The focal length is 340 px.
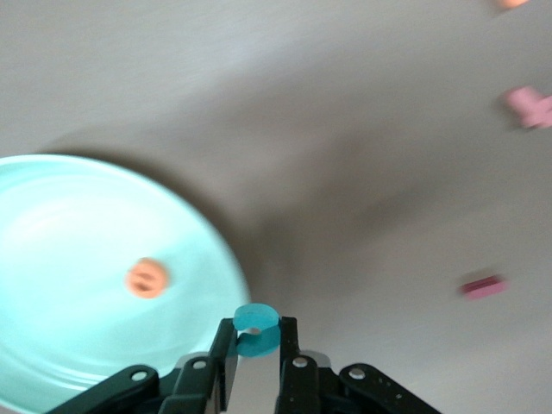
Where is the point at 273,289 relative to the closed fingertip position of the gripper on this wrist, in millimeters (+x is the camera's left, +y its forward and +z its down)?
(-7, 65, -8)

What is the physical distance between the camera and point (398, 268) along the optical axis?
22.8 centimetres

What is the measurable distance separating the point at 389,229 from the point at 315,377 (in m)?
0.130

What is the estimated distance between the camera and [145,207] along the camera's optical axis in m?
0.194

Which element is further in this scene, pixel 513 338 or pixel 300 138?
pixel 513 338

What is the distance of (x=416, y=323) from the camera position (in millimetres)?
246

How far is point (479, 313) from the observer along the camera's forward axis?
0.245 m

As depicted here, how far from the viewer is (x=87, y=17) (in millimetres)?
166

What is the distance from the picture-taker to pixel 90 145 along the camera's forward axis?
18.9 centimetres

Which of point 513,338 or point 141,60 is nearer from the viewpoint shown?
point 141,60

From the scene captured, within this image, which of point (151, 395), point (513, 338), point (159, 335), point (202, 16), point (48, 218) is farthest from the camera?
point (513, 338)

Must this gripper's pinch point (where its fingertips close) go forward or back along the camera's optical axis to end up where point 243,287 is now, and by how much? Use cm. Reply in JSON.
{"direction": "forward", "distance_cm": 6.4}

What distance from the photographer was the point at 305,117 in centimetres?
18.9

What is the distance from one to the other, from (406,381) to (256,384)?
121 mm

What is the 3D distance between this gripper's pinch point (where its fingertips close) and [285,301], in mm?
71

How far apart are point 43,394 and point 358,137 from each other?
0.276 meters

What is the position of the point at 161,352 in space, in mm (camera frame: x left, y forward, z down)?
(84, 238, 101)

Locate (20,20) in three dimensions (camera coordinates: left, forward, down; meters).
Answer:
(0.129, 0.166, -0.095)

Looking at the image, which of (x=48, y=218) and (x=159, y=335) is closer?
(x=48, y=218)

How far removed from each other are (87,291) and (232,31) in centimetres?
18.3

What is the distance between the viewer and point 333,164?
0.199 metres

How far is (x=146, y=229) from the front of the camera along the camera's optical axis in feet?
0.661

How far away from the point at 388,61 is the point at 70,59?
0.168 meters

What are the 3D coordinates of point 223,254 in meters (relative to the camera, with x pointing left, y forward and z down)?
(0.031, 0.188, 0.025)

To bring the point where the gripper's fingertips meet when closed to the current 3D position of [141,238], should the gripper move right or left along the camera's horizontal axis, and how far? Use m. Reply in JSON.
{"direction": "left", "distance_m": 0.073}

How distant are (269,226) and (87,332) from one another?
14.8 centimetres

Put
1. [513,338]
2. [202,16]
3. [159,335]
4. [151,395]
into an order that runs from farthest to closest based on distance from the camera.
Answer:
[513,338], [159,335], [202,16], [151,395]
